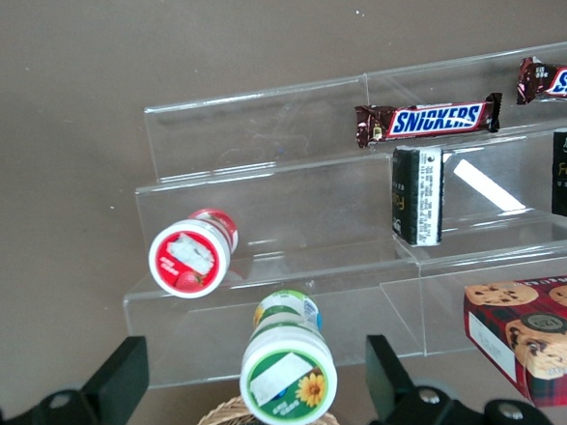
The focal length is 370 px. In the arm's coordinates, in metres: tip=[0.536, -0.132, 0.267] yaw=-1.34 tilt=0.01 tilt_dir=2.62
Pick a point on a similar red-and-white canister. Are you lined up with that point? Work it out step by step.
Similar red-and-white canister: pixel (190, 253)
Going straight down, the gripper lands at: (276, 224)
Gap right in the picture ~ -0.054 m
Gap up in the picture ~ 0.011 m (as if seen from straight overhead; perspective puts the point's pixel below the landing spot)
Picture right, in the arm's axes = (cos(yaw), sin(yaw)) = (cos(-1.34), sin(-1.34)) = (0.229, -0.973)
Picture up, in the arm's axes = (-sin(yaw), cos(yaw)) = (0.973, 0.229)
Move = gap right * picture right + gap up * picture up = -0.054 * (0.229, -0.973) + 0.011 * (0.973, 0.229) = (-0.002, 0.055) m
New position = tip + move = (0.536, -0.132) + (-0.002, 0.055) = (0.534, -0.077) m
Distance to move = sqrt((-0.002)**2 + 0.055**2) = 0.055 m
Lined up (within 0.02 m)? 0.055 >= 0.02, so no
